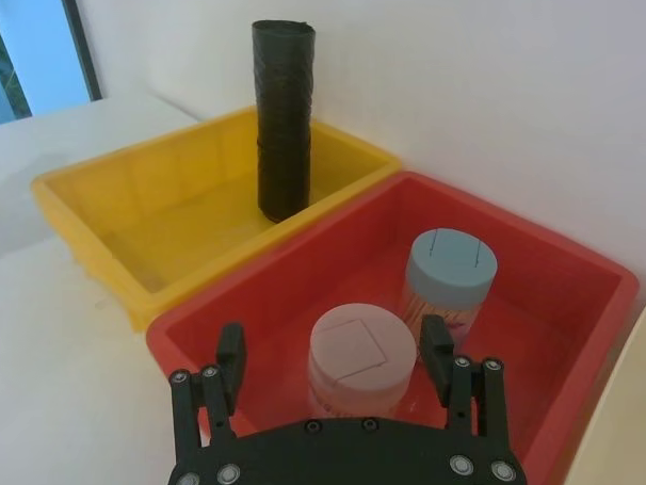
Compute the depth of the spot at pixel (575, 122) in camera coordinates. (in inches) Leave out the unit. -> 10.3
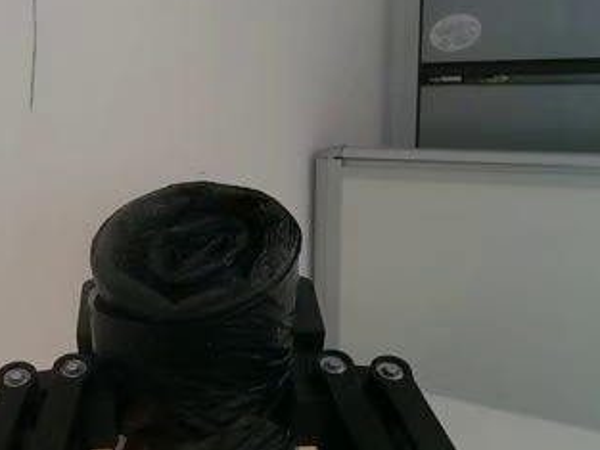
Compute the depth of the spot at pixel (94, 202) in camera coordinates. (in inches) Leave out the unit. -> 21.0
